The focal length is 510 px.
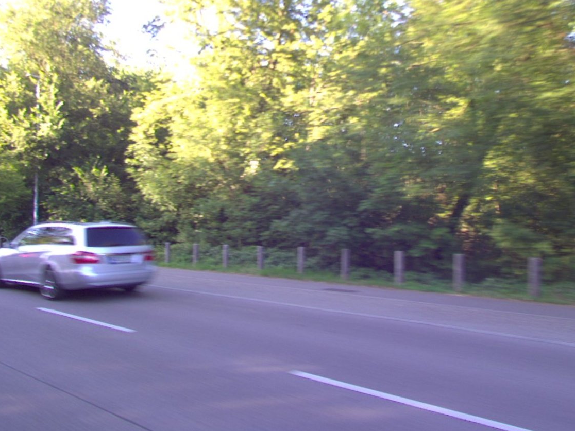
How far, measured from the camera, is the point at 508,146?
44.0 ft

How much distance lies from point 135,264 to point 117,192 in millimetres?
16860

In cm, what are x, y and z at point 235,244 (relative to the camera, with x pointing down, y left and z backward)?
(116, 210, -2074)

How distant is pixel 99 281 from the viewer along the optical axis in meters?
8.61

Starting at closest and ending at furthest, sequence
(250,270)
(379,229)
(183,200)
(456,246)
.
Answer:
(379,229)
(456,246)
(250,270)
(183,200)

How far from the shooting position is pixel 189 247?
9.36m

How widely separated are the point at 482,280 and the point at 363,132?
26.0 feet

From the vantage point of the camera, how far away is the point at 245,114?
23.5m

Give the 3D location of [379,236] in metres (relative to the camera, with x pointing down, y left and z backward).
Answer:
(0.53, -2.47, -13.79)

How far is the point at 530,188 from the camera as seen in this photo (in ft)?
43.5

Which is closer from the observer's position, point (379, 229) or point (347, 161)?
point (379, 229)

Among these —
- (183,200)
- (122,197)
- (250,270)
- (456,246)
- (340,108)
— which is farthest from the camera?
(122,197)

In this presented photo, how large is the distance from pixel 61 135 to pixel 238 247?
452 inches

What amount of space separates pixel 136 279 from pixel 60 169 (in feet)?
64.7

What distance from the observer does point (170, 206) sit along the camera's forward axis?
21938 millimetres

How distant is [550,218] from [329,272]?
6064 mm

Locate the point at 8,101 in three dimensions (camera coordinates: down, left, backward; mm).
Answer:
(-6249, 15691, -29155)

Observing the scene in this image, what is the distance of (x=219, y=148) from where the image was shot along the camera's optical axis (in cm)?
2045

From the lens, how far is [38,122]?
972 inches

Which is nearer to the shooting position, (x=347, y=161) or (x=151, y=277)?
(x=151, y=277)

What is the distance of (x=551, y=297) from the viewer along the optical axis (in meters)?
10.6

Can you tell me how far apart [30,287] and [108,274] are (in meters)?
3.12

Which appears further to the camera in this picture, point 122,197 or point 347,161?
point 122,197
